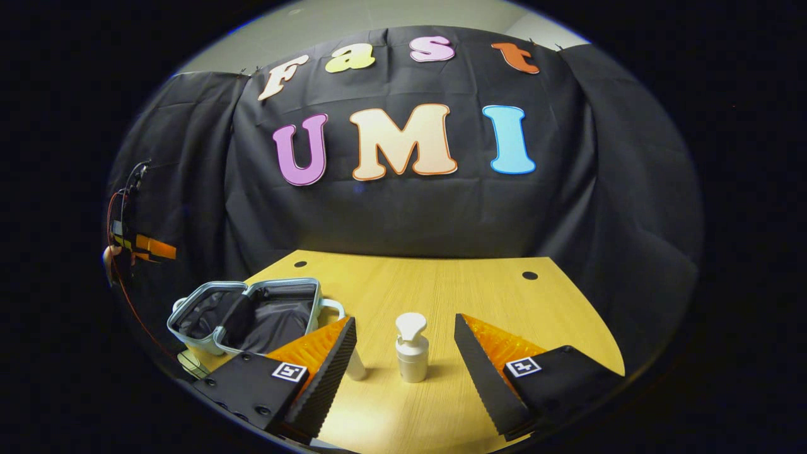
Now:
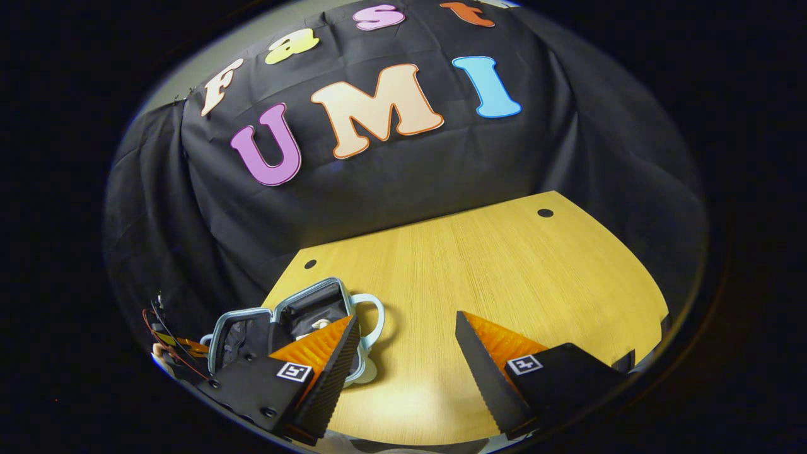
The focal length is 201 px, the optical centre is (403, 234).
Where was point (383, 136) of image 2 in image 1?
[399, 170]
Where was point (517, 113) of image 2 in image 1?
[530, 172]
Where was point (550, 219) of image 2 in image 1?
[532, 281]
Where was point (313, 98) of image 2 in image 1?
[351, 118]
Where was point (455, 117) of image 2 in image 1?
[469, 166]
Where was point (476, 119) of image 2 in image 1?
[488, 172]
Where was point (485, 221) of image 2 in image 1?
[469, 270]
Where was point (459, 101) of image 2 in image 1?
[477, 151]
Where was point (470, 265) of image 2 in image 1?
[436, 304]
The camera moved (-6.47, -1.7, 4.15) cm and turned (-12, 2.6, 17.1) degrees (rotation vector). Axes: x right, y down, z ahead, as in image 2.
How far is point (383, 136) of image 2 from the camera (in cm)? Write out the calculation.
In image 1: (399, 170)
Lens distortion: too large to triangulate
Estimated depth ≈ 53.1 cm
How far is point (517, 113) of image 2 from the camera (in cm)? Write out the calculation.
In image 1: (530, 172)
Lens distortion: too large to triangulate
Estimated depth ≈ 46.8 cm
